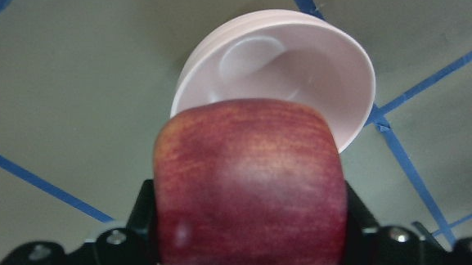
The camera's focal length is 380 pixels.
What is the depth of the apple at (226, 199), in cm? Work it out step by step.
Actual size: about 5.9 cm
Edges: (156, 199), (346, 199)
Size in pixels = 346 - 156 = 190 px
Distance from the camera = focal length * actual size / size in pixels = 380 * 5.9 / 190 = 11.8 cm
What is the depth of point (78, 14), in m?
0.22
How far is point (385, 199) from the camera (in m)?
0.39
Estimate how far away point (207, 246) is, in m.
0.11
